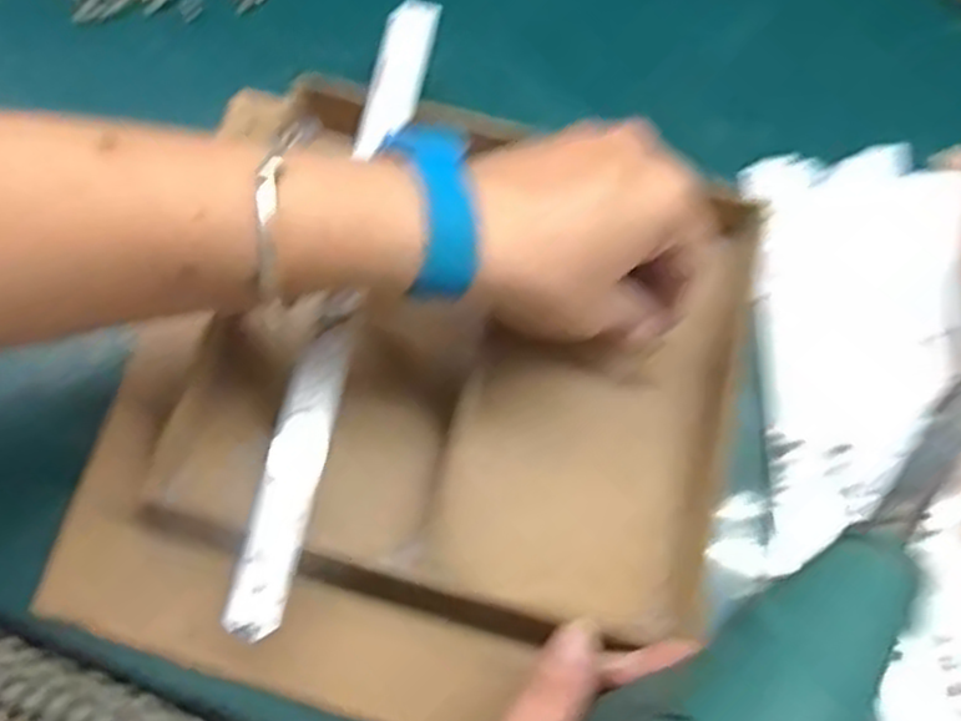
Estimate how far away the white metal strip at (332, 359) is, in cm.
38.2
